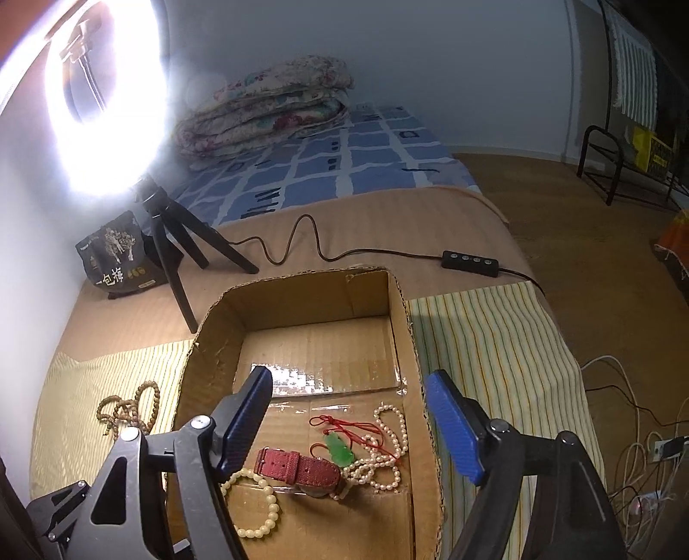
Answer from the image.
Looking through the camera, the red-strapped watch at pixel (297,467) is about 131 mm away.
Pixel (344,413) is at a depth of 200 mm.
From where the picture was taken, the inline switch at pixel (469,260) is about 279 mm away.
